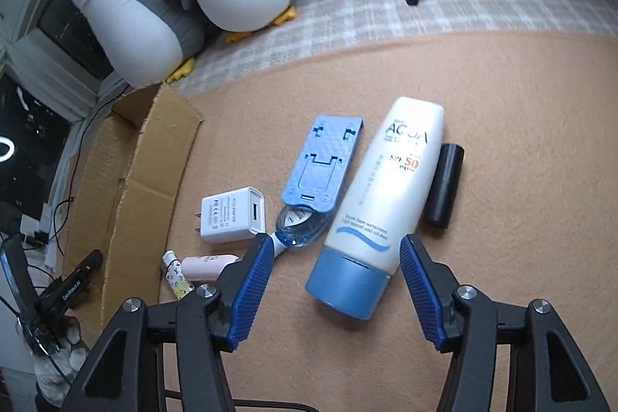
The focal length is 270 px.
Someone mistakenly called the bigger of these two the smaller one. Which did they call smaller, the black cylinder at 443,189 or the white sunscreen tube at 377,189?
the white sunscreen tube

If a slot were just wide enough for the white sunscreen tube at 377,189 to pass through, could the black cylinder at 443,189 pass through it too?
yes

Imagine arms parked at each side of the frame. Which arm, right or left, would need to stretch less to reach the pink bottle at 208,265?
left

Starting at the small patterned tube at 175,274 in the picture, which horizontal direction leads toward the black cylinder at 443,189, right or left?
right

